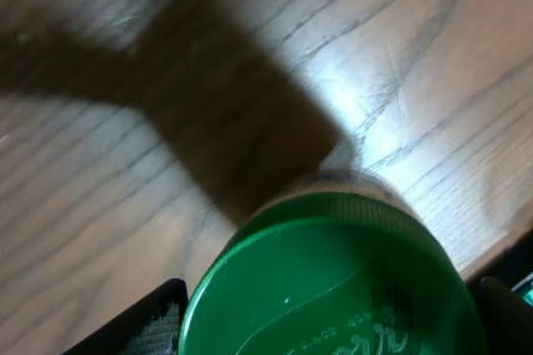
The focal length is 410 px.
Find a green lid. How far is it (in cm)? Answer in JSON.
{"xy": [331, 302], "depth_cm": 8.3}
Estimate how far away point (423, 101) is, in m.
0.163
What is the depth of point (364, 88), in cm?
14.8
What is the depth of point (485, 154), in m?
0.200
